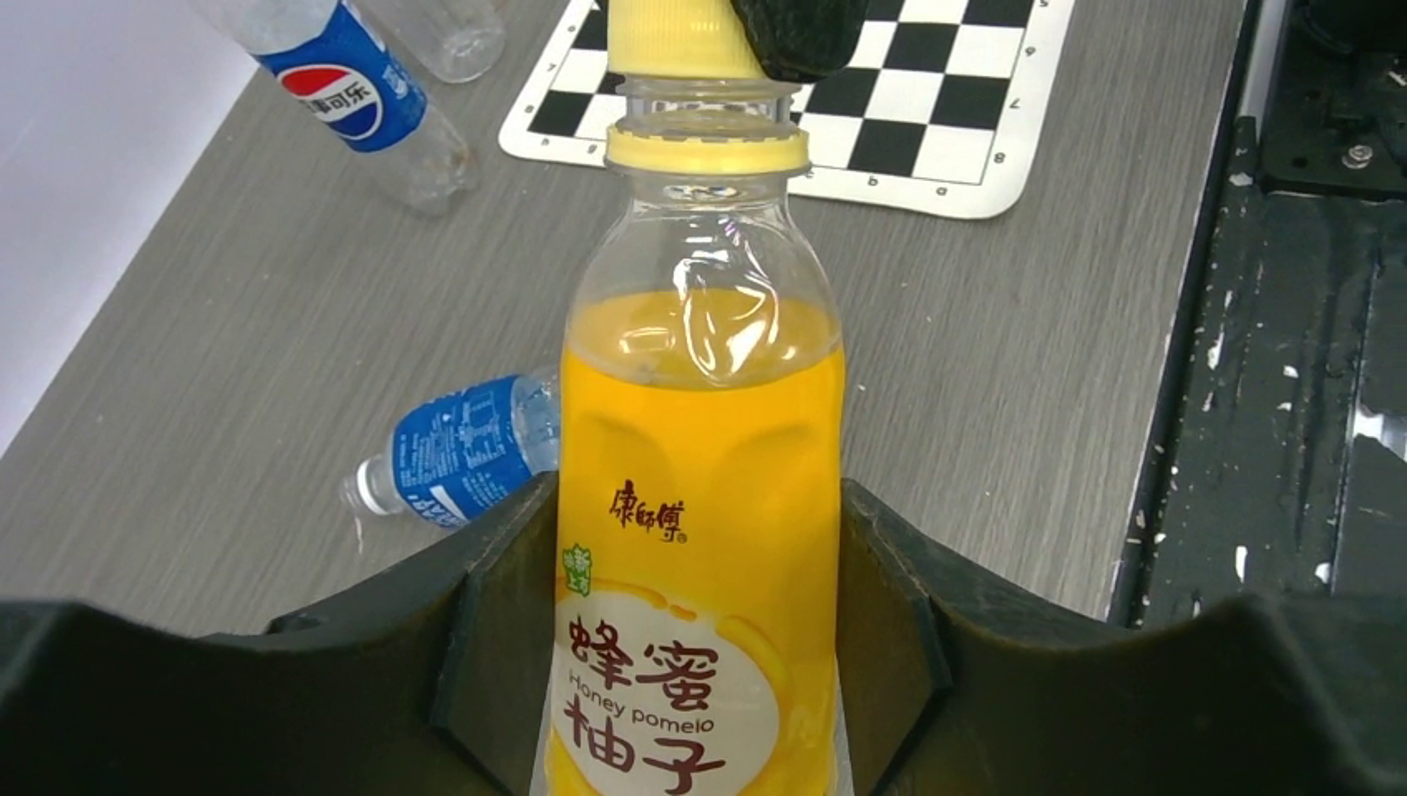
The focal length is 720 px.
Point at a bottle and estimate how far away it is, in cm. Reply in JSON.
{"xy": [306, 37], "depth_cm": 35.6}
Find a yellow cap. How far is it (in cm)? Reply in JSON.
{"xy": [671, 37], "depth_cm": 9.4}
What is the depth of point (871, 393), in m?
0.359
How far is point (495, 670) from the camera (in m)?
0.095
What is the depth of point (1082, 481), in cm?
31.8
